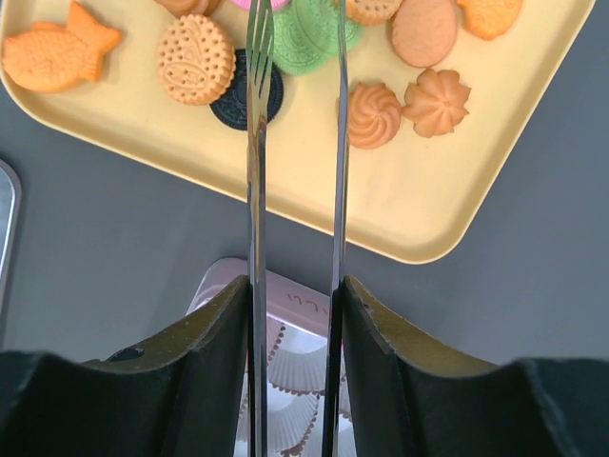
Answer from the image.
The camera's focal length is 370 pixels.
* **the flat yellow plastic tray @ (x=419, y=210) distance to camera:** 268 millimeters.
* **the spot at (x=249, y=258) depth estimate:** 258 millimeters.
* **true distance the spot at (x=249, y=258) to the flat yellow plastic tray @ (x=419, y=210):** 125 millimeters.
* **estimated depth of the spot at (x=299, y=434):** 279 millimeters.
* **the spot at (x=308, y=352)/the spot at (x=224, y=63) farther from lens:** The spot at (x=308, y=352).
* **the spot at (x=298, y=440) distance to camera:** 282 millimeters.
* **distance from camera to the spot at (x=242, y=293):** 121 millimeters.
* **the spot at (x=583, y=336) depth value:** 319 millimeters.
